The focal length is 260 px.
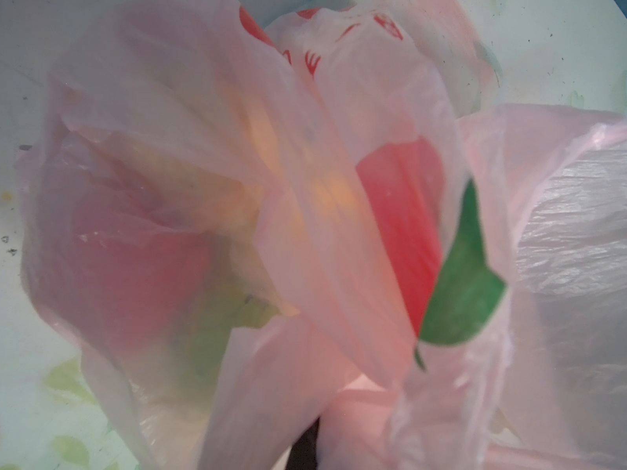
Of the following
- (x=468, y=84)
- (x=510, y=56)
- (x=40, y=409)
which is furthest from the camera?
(x=510, y=56)

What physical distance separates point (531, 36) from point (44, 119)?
1.474 feet

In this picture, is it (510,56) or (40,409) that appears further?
(510,56)

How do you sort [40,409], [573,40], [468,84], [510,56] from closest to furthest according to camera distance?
1. [40,409]
2. [468,84]
3. [510,56]
4. [573,40]

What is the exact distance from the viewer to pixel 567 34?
0.343 meters

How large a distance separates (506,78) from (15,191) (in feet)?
1.390

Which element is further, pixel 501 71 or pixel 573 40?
pixel 573 40

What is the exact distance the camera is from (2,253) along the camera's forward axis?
141mm

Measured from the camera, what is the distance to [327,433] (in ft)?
0.230

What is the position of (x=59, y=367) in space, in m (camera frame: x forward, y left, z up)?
(0.151, 0.150, -0.073)

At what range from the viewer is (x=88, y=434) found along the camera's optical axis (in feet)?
0.514

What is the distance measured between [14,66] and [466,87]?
0.338m

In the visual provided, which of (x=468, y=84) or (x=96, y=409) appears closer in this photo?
(x=96, y=409)

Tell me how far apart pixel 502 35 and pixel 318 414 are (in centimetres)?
38.5

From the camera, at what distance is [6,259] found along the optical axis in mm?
142

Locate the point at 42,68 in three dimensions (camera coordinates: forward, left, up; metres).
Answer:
(0.148, 0.142, 0.082)

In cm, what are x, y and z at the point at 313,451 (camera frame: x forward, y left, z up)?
(6.6, 0.0, -5.3)

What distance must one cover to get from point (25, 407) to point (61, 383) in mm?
20

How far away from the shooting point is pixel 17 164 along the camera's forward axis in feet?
0.471

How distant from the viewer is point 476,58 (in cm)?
27.9

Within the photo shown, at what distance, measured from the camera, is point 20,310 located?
0.145m

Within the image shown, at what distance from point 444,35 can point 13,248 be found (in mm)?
355

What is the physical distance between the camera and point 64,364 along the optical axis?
15.2 cm
